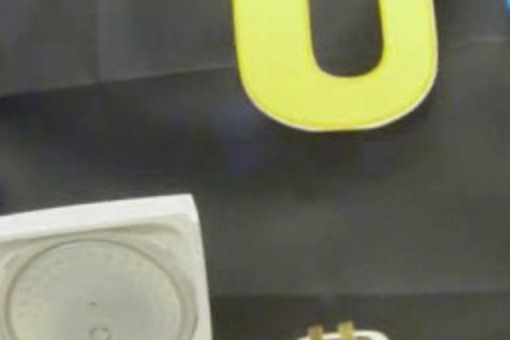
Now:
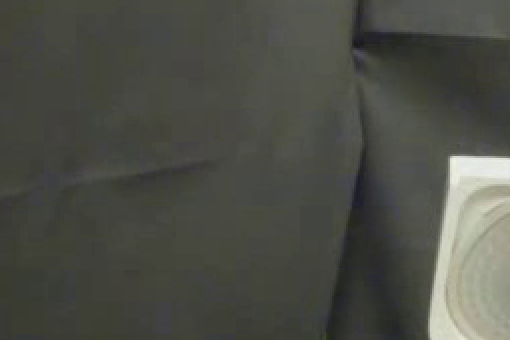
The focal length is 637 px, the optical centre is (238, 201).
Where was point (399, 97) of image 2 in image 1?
[17, 155]
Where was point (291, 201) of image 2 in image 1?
out of view
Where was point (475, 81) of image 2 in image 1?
[75, 128]
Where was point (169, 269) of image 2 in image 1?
out of view
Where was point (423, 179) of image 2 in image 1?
hidden
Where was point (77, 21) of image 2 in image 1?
out of view
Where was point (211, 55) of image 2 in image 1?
out of view
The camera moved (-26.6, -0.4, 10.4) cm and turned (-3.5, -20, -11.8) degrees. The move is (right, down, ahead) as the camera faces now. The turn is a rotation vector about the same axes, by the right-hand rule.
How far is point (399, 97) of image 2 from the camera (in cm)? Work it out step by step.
Same point in image 1: (17, 155)
Lens distortion: too large to triangulate
Depth ≈ 114.6 cm
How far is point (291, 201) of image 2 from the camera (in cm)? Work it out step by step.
Same point in image 1: out of view, so can't triangulate
Depth ≈ 109.5 cm
